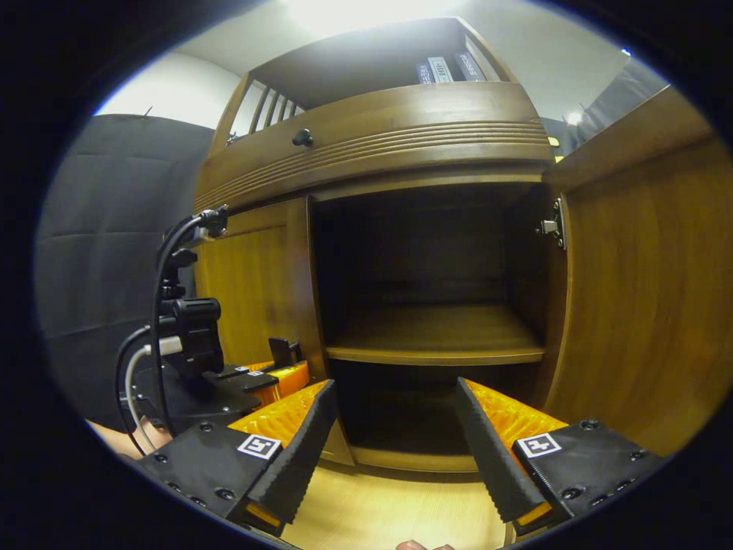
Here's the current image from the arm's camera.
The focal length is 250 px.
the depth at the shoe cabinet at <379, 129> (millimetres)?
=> 235 millimetres
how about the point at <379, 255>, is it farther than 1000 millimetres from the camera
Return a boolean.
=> False
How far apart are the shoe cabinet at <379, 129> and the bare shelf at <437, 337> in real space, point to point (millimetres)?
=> 319 millimetres
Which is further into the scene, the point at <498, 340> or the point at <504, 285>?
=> The point at <504, 285>
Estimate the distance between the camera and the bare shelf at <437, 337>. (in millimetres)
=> 329 millimetres
